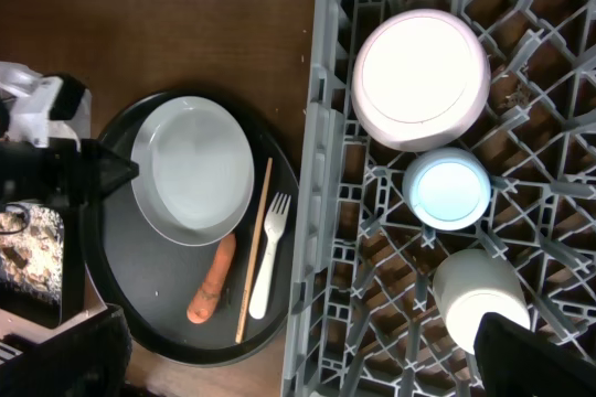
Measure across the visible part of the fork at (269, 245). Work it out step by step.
True size ≈ 15.8 cm
Opposite edges: (253, 317), (281, 194)
Size in the image = √((281 − 253)² + (317 − 194)²) = 126 px
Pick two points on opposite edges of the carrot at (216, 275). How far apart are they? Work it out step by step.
True size ≈ 11.9 cm
Opposite edges: (194, 323), (234, 239)
Size in the image = √((234 − 194)² + (323 − 239)²) = 93 px
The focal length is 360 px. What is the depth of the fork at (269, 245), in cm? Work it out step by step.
Distance = focal length × true size / size in the image = 360 × 15.8 / 126 = 45.1 cm
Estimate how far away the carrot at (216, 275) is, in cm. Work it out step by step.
Distance = focal length × true size / size in the image = 360 × 11.9 / 93 = 46.1 cm
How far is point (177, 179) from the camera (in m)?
0.478
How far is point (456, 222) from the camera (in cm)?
26.6
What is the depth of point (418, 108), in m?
0.281
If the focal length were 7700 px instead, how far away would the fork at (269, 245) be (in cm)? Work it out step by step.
Distance = focal length × true size / size in the image = 7700 × 15.8 / 126 = 965.6 cm
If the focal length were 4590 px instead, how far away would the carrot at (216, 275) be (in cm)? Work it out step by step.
Distance = focal length × true size / size in the image = 4590 × 11.9 / 93 = 587.3 cm
